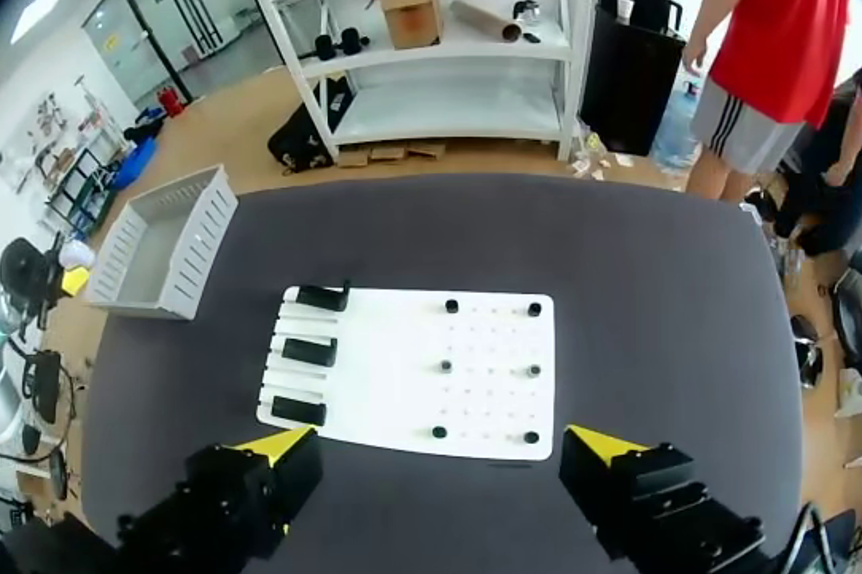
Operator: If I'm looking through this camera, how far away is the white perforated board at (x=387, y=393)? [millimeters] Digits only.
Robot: 306
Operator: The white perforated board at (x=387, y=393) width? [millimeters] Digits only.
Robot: 156
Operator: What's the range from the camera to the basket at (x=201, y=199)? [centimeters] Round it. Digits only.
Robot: 36
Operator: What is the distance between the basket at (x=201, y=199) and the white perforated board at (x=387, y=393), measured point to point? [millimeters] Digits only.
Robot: 380
